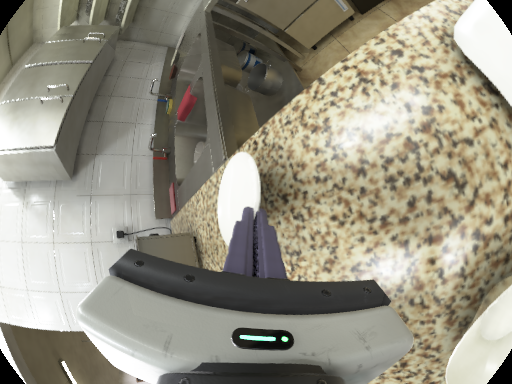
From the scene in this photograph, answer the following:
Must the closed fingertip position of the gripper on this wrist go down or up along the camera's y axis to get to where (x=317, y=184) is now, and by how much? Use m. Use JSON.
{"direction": "up", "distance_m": 0.038}

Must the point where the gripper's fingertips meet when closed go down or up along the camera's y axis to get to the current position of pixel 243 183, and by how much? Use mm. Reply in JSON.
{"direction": "up", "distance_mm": 41}

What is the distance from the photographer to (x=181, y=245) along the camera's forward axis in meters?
0.508

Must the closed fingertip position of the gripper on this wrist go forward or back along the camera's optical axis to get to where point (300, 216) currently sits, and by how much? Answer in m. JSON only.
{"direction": "forward", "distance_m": 0.030}

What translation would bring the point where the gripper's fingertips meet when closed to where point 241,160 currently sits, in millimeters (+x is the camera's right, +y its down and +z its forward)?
(-17, -73, 42)

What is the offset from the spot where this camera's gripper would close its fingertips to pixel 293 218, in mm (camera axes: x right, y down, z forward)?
(55, 8, 40)

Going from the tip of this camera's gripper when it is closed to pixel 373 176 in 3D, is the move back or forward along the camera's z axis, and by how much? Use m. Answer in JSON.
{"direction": "back", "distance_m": 0.047}

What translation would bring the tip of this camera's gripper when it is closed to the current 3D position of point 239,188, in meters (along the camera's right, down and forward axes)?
(-0.021, -0.034, 0.052)

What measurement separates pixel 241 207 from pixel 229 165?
0.075m

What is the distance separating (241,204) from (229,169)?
0.221 feet

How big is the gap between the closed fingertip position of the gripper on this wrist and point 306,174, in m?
0.089

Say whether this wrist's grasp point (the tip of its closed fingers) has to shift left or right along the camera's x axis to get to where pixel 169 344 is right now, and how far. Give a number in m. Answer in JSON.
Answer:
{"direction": "left", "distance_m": 0.021}

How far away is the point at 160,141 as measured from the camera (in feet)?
3.283

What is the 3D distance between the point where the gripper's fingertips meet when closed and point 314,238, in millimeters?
84

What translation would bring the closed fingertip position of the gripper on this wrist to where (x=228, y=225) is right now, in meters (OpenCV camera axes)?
(-0.039, 0.022, 0.065)

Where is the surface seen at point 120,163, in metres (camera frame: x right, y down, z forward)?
(-0.770, -0.162, 0.819)

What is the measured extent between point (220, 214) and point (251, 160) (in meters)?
0.121

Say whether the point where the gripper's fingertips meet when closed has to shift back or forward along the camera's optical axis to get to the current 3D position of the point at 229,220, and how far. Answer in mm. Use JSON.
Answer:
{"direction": "forward", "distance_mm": 67}

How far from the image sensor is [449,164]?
0.094 meters

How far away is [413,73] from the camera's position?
0.106 meters
